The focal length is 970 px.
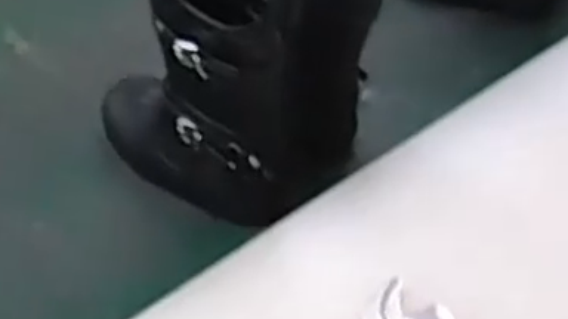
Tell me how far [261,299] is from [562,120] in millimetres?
221

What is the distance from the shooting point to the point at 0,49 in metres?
0.849

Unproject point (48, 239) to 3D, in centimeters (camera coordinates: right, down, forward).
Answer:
(-15.6, 5.3, 66.0)

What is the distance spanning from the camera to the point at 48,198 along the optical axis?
0.688 meters

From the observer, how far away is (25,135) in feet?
2.436

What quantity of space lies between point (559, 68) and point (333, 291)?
0.248 meters

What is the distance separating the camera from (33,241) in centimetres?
65.7

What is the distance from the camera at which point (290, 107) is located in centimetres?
64.2

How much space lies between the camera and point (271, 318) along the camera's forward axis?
1.744ft

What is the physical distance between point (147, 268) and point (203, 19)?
186 mm

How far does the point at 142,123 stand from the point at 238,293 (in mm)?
191

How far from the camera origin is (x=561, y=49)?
2.282 feet

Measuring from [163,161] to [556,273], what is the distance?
278 millimetres

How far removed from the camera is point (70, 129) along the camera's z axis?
74.7 centimetres

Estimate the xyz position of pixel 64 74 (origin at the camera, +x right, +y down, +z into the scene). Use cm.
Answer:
(-17.9, -7.0, 81.0)

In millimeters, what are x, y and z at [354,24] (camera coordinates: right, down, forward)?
(47, -89, 631)

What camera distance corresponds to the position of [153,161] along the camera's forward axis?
2.253ft
